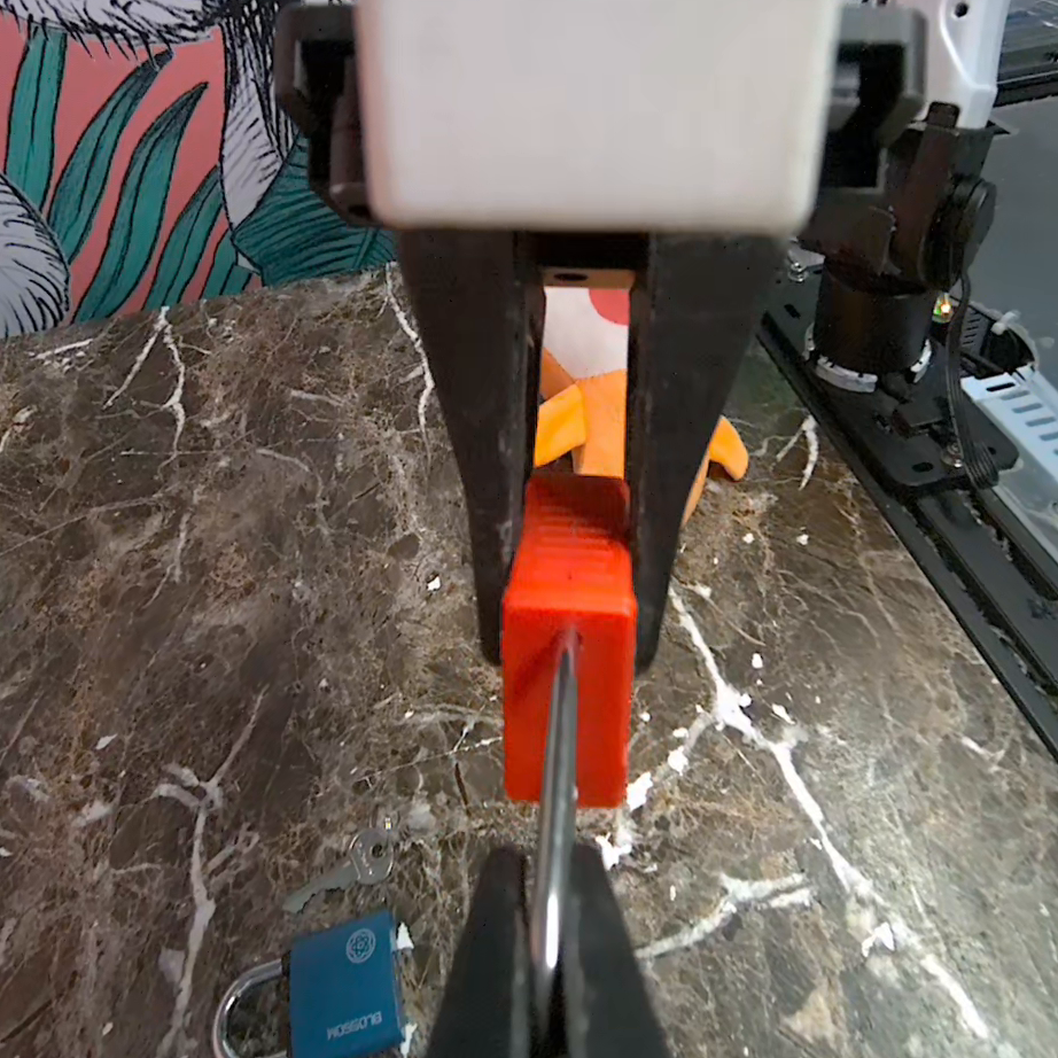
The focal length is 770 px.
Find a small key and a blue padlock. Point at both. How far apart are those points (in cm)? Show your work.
Small key: at (364, 868), depth ≈ 29.4 cm
Blue padlock: at (341, 964), depth ≈ 26.0 cm
Offset across the image ≈ 1.3 cm
Depth offset = 29.4 - 26.0 = 3.4 cm
Total distance = √(offset across the image² + depth offset²) = √(1.3² + 3.4²) = 3.6 cm
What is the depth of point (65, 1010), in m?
0.271
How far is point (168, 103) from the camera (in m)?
0.590
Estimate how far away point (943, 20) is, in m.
0.326
